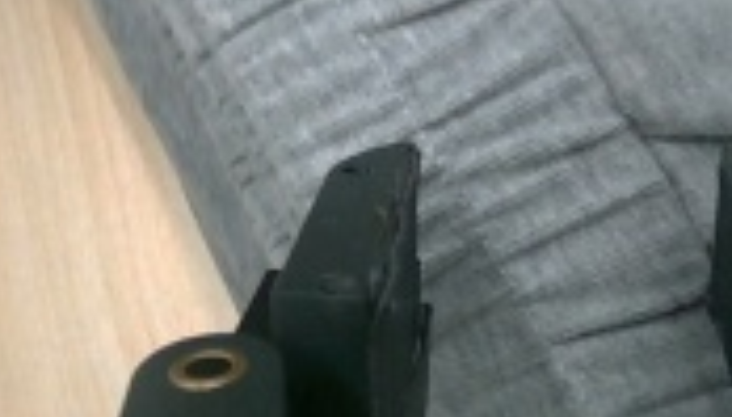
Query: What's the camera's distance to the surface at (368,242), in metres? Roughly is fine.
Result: 0.08 metres
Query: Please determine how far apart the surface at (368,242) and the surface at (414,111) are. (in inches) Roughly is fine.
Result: 2 inches
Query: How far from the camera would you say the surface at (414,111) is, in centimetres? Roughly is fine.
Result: 13 centimetres
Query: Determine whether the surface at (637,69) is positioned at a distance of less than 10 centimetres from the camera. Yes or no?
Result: no
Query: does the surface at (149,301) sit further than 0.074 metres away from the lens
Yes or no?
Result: yes
